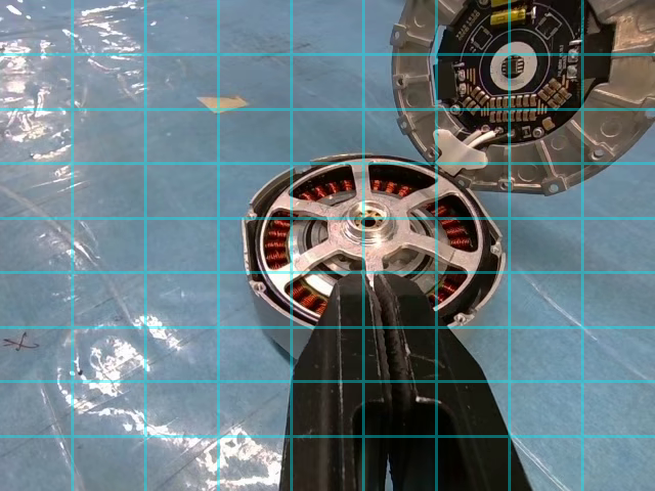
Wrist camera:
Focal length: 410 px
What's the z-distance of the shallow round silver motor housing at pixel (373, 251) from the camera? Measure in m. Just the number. 0.132
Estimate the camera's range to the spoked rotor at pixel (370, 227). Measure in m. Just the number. 0.138
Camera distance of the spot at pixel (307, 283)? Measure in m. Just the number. 0.130
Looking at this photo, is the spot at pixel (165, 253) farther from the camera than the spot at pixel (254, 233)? Yes
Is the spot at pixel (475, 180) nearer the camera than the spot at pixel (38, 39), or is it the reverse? spot at pixel (475, 180)
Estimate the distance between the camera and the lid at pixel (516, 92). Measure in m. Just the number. 0.140
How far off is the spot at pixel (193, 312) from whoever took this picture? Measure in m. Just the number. 0.161
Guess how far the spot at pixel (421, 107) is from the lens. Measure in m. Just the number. 0.159
